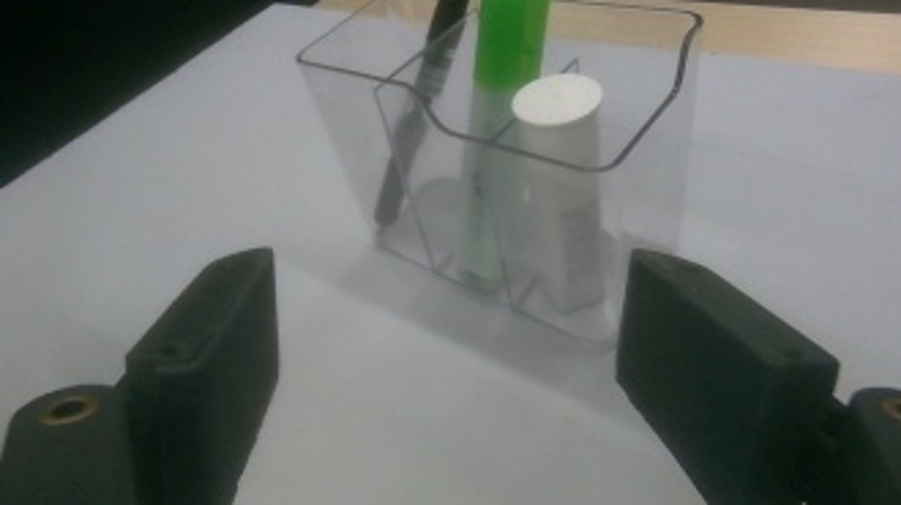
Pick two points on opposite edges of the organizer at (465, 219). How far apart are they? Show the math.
Physical span ≈ 13.2 cm
Opposite edges: (336, 150), (684, 183)
Apparent span = sqrt((684 - 336)^2 + (183 - 150)^2) = 350 px
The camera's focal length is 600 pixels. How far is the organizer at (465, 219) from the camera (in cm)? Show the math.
Distance from the camera = focal length * physical span / apparent span = 600 * 13.2 / 350 = 22.6 cm
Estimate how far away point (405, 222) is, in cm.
25.2
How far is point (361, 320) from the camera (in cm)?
26.0
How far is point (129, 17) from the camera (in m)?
1.02
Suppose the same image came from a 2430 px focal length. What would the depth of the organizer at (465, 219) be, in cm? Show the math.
Distance from the camera = focal length * physical span / apparent span = 2430 * 13.2 / 350 = 91.6 cm
